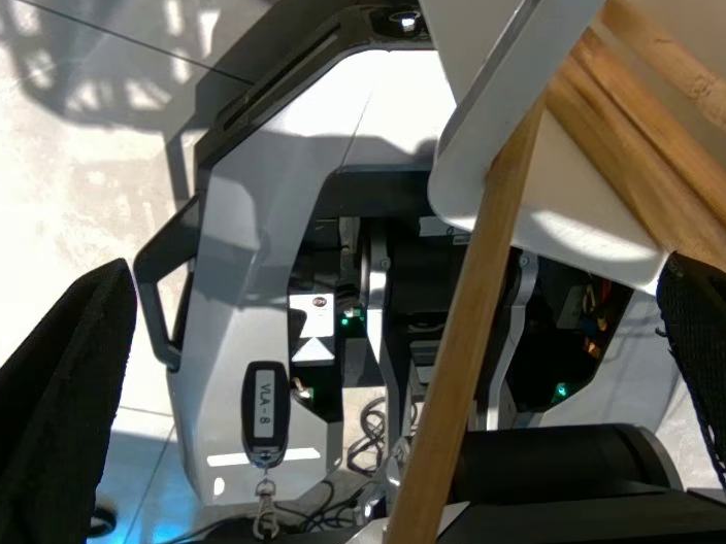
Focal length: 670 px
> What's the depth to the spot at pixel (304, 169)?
517 millimetres.
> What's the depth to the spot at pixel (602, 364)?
705 millimetres.
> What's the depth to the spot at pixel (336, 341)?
742 millimetres.
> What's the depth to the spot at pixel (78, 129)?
735 millimetres.
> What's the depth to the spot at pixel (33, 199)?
786 millimetres.
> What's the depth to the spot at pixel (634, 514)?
356 millimetres.
